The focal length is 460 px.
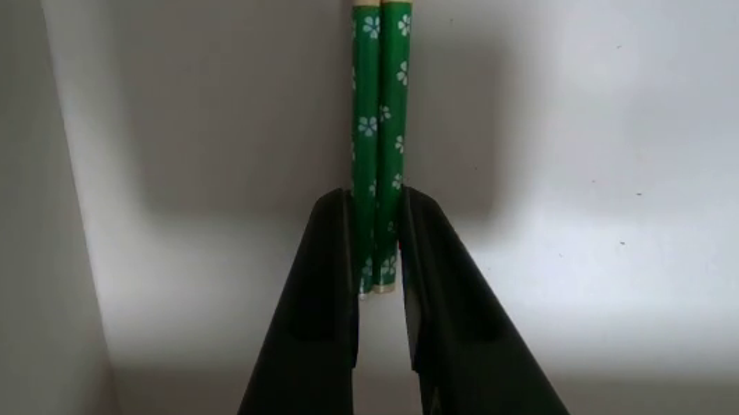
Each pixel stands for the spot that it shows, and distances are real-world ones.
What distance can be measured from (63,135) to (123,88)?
23mm

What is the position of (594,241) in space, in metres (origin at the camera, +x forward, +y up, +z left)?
(0.152, -0.011, -0.073)

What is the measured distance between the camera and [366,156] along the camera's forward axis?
12.6cm

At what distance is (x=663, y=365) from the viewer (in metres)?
0.173

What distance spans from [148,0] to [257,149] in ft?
0.160

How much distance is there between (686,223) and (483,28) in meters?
0.092

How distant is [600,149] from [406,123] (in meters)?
0.059

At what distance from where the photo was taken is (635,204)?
147 mm

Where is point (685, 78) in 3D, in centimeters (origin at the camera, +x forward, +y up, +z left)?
(13.3, 3.6, -8.9)

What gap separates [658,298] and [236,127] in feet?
0.500

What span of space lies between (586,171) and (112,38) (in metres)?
0.143

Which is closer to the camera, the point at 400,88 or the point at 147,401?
the point at 400,88

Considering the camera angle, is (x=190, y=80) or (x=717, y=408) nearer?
(x=190, y=80)

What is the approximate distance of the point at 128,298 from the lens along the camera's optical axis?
15.4 cm

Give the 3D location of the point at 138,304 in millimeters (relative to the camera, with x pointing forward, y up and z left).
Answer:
(155, -34, 82)

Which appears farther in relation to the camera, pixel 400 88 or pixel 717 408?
pixel 717 408

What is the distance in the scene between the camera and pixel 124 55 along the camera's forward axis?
12.2cm

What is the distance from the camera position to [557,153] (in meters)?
0.140

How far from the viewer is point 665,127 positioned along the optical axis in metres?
0.139

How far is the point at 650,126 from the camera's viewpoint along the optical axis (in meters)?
0.138

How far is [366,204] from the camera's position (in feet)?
0.424
